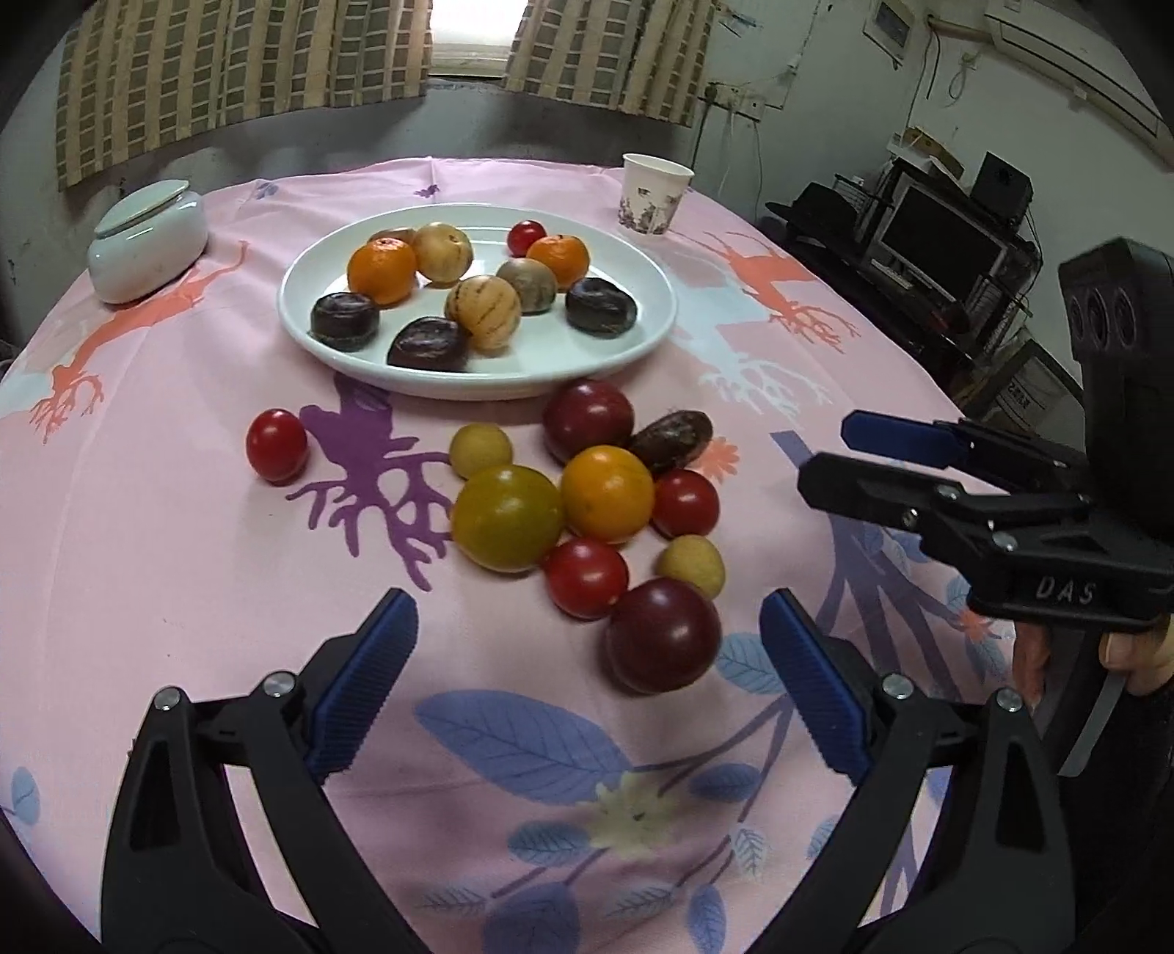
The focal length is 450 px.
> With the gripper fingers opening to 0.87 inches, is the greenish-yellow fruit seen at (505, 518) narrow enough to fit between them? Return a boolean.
false
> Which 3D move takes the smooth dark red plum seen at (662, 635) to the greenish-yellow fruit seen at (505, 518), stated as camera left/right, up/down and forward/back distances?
left: 2.0 inches, then up: 1.3 inches, then forward: 0.8 inches
